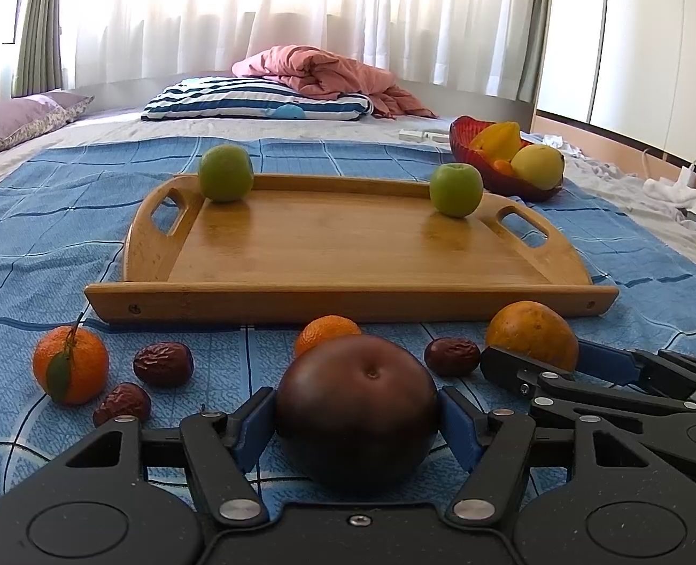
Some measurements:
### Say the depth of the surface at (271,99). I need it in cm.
Depth: 105.7 cm.

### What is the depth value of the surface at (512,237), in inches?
14.3 in, roughly.

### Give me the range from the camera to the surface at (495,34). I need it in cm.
155.1 cm or so.

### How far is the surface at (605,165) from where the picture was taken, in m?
1.009 m.

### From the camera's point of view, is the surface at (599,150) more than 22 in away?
yes

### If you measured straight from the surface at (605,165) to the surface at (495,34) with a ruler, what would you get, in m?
Somewhere around 0.996 m.

